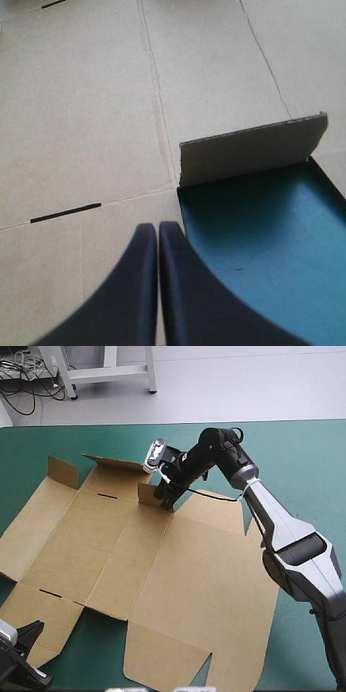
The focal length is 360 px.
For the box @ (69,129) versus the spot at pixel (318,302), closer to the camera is the spot at pixel (318,302).
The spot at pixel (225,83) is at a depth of 0.338 metres.
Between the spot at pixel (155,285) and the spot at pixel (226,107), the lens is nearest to the spot at pixel (155,285).
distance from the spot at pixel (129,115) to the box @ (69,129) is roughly 0.057 metres
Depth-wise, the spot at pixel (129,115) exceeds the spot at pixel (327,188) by 0.047 metres.
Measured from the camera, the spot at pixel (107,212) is 0.281 metres away.
